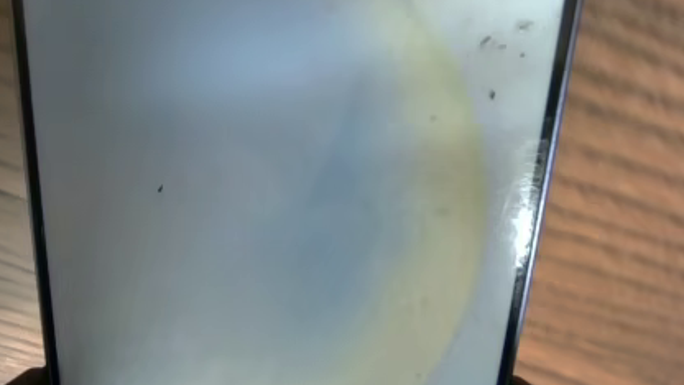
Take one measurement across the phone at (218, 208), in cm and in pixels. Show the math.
Real size ≈ 7.6 cm
Opposite edges: (32, 208), (541, 208)
Apparent size = 541 - 32 = 509 px
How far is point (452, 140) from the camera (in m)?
0.07
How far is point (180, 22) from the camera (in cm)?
6.9
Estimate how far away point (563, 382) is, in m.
0.17
